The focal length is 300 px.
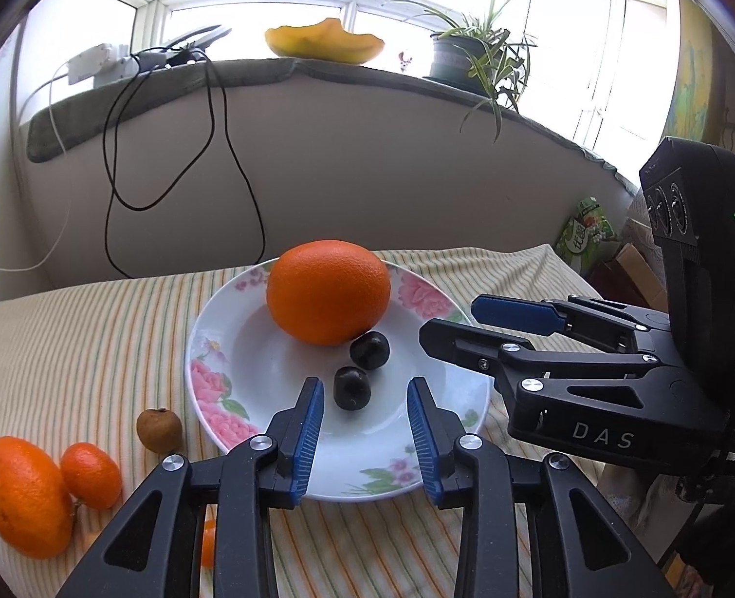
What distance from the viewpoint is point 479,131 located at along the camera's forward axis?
0.428 metres

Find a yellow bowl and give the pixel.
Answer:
(325,41)

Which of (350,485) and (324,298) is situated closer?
(350,485)

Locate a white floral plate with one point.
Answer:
(204, 375)

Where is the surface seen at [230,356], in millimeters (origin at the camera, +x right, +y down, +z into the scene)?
(-79, 33, 159)

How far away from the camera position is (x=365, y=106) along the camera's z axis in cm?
35.4

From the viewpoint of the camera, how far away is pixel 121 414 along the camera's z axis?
12.7cm

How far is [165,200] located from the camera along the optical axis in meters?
0.333

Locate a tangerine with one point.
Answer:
(24, 497)

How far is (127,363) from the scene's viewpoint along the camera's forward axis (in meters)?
0.154

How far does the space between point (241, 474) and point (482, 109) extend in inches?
21.33

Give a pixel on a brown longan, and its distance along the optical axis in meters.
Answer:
(160, 430), 0.114 meters

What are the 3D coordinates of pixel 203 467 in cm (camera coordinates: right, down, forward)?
(-4.7, 4.8, 6.7)

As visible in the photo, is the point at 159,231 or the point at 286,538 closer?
the point at 286,538

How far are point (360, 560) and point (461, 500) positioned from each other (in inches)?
3.40

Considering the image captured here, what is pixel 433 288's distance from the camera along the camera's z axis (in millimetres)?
217

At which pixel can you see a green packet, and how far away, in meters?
[583, 239], 0.618 meters

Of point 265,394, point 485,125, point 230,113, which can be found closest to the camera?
point 265,394

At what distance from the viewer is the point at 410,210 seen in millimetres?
499

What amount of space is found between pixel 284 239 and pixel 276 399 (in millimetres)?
347

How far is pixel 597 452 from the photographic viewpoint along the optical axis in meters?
0.060

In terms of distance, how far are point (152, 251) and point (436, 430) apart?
0.465m

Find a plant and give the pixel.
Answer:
[469,53]
